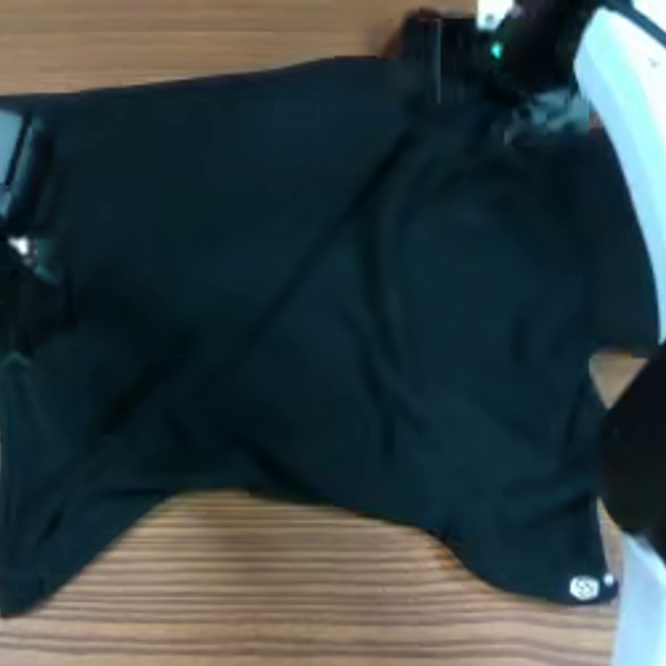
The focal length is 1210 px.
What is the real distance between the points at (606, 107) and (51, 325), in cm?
35.5
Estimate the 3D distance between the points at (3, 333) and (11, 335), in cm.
1.7
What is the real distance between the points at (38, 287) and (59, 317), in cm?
2.4
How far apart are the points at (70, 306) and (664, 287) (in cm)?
36.7
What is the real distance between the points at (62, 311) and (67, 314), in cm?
0.4
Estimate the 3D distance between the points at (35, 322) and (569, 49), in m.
0.355
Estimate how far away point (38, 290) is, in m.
0.781
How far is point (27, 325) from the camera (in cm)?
77.8
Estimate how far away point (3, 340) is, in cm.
78.1
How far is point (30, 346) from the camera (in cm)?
80.0
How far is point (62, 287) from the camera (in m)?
0.780
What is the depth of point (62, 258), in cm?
78.2
